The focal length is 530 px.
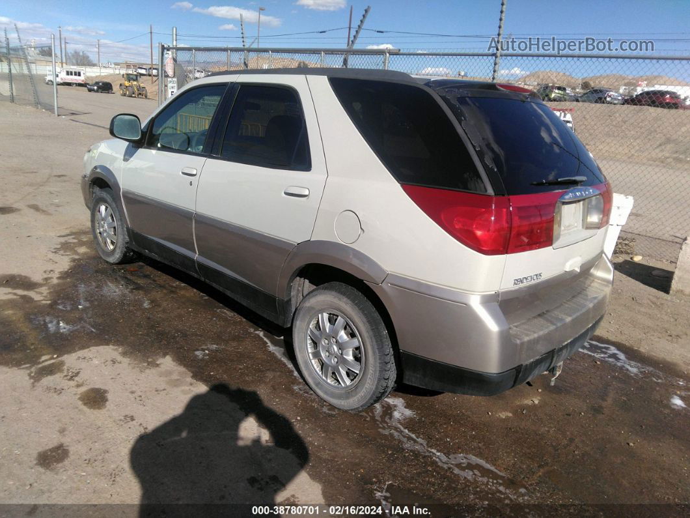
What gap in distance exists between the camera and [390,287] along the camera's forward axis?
273cm

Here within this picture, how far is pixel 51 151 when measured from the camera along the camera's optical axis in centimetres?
1205

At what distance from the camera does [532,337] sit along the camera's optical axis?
8.76 ft

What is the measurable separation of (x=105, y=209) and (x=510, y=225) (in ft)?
13.7

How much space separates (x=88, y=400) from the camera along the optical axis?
10.3ft

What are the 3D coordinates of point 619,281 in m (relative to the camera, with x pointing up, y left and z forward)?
(-0.26, -3.21, 6.21)

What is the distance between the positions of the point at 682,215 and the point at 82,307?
11.4m

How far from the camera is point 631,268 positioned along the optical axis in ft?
22.1

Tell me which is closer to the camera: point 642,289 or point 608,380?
point 608,380

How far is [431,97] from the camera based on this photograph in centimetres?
274

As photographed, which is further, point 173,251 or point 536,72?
point 536,72

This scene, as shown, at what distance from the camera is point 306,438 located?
297 centimetres

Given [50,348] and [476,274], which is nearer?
[476,274]

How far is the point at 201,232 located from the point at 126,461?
178 centimetres

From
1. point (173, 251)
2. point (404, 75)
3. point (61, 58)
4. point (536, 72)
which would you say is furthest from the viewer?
point (61, 58)

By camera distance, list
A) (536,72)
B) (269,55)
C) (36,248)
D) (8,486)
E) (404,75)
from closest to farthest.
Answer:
(8,486) < (404,75) < (36,248) < (536,72) < (269,55)

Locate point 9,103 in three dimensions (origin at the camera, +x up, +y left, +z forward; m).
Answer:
(7.06, 15.23, 24.12)

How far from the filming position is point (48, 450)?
2.68m

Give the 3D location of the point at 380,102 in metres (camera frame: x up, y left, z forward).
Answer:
(0.86, -0.20, 2.94)

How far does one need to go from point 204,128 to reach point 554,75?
593 cm

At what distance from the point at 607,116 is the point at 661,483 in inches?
605

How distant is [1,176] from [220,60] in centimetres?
445

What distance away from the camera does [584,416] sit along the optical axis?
3.45 meters
